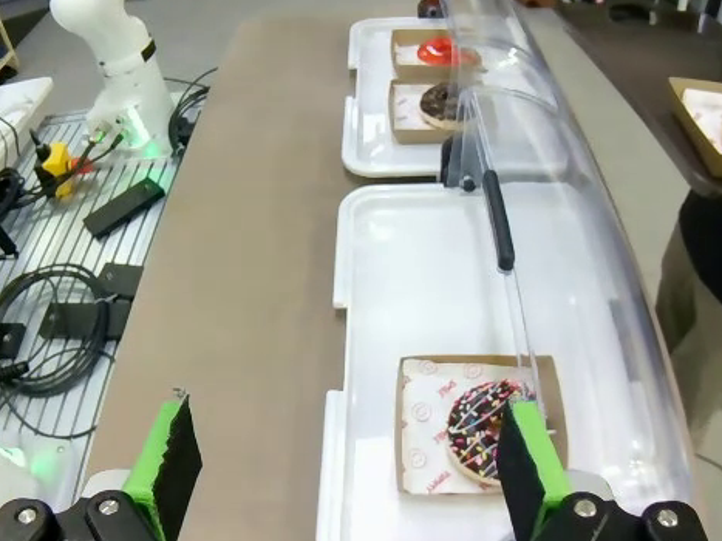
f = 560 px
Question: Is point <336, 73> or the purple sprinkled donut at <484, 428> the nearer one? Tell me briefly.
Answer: The purple sprinkled donut at <484, 428> is closer.

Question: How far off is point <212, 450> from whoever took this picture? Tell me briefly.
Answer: Its depth is about 0.498 m.

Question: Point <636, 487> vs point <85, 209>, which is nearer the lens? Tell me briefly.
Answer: Looks like point <636, 487>.

